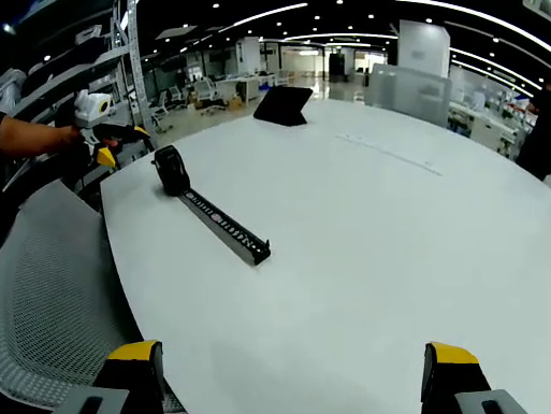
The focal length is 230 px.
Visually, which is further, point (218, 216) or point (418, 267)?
point (218, 216)

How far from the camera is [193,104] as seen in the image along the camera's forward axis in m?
4.428

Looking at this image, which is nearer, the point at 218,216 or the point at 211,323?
the point at 211,323

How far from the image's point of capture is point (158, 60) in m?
4.310

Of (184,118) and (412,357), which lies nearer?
(412,357)

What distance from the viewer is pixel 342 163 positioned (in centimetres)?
44.7

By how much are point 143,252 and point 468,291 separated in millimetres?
446

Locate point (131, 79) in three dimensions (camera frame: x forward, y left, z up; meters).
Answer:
(0.969, 0.838, 0.759)

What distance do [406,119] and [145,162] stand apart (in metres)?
0.955

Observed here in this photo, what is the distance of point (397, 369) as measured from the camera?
142mm

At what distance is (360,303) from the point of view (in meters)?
0.204

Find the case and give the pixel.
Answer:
(170, 167)

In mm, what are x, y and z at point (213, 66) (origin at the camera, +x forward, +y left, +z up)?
(5271, 1772, 3916)

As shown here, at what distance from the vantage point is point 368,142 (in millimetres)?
543

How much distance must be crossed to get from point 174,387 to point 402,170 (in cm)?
51.0

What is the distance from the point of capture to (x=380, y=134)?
598mm

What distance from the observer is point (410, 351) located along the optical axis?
15.2cm

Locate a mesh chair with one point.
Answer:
(39, 283)

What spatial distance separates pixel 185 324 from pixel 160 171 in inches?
11.70
